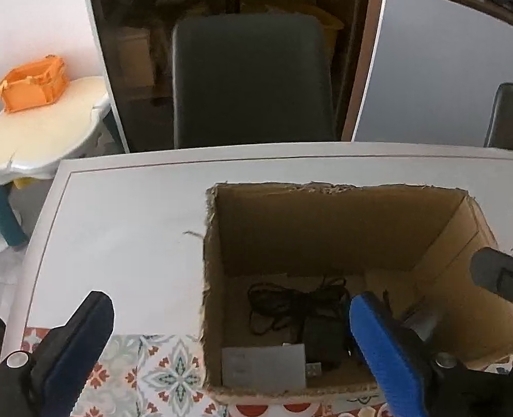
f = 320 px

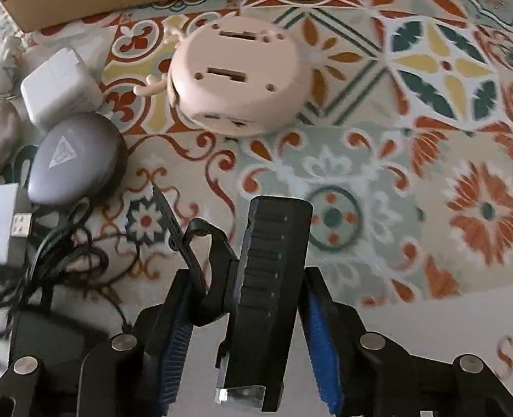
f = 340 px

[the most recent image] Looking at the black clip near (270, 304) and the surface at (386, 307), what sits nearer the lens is the black clip near (270, 304).
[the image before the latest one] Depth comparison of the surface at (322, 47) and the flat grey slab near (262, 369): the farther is the surface at (322, 47).
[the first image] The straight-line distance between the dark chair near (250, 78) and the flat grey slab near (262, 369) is 63.0 centimeters.
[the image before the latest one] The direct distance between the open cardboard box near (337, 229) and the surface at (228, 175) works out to 22.7 centimeters.
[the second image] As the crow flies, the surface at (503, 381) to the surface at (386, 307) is 8.8 centimeters.
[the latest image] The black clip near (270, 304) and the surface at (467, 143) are 15.4 centimeters apart.
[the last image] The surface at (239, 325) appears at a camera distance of 8.8 centimeters.
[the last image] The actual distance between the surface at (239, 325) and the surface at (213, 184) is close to 9.1 centimeters.
